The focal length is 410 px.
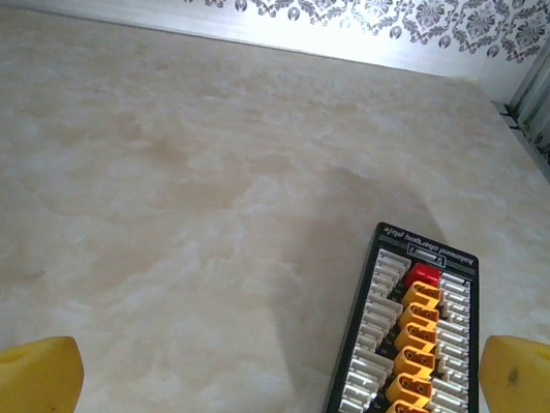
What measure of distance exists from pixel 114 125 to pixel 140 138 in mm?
26

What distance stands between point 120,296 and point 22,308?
0.047 meters

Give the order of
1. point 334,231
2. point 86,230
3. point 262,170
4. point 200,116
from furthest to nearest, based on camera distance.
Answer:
point 200,116 > point 262,170 > point 334,231 > point 86,230

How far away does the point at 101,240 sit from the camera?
0.245 metres

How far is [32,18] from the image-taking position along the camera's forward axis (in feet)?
1.443

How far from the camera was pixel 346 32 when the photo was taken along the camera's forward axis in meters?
0.466

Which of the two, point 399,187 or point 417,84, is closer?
point 399,187

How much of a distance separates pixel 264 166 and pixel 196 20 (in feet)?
0.809

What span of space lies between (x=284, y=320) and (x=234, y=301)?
0.030 meters

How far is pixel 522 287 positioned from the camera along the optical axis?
268 mm

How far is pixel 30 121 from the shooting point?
31.5 centimetres

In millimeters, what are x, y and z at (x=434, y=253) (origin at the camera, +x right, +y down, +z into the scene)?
(99, 29, 251)

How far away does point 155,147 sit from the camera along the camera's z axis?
315 millimetres

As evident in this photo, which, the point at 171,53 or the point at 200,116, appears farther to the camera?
the point at 171,53

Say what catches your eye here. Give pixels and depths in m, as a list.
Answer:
- connector board (408, 356): 0.192 m

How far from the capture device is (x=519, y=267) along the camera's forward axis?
11.05 inches

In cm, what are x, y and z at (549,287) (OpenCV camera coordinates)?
(18.7, 5.5, 27.1)

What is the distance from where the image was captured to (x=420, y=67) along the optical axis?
0.489m
